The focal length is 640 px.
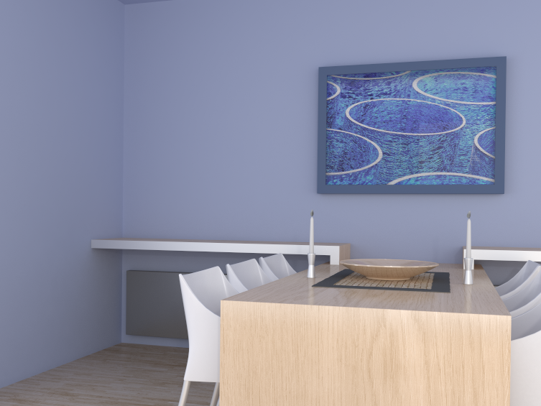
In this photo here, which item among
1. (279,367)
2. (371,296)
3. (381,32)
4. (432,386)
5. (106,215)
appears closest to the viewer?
(432,386)

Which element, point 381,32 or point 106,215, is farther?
point 106,215

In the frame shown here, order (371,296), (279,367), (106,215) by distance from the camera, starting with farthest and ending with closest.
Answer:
(106,215)
(371,296)
(279,367)

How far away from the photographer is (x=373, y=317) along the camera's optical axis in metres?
2.19

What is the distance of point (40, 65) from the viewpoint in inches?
160

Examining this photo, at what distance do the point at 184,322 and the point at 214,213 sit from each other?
863 millimetres

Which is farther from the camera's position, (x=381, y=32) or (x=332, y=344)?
(x=381, y=32)

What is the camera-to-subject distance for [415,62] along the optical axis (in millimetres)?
4398

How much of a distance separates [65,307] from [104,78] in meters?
1.73

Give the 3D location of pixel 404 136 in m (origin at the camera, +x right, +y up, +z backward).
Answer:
(0.92, 0.45, -4.41)

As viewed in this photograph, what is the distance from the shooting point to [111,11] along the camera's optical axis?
4891 millimetres

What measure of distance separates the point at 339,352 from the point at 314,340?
0.10 meters

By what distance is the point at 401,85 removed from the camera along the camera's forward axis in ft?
14.5

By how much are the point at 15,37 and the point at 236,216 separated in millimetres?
1950

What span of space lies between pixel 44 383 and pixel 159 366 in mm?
772

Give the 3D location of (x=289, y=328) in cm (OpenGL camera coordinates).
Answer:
(7, -45, -227)

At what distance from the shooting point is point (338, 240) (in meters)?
4.59

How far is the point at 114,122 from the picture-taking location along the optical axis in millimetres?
4945

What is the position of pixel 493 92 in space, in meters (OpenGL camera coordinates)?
(1.47, 0.73, -4.26)

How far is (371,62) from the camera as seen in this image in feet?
14.9

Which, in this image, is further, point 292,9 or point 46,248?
point 292,9

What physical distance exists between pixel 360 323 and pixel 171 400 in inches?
66.6

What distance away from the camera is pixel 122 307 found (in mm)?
5050
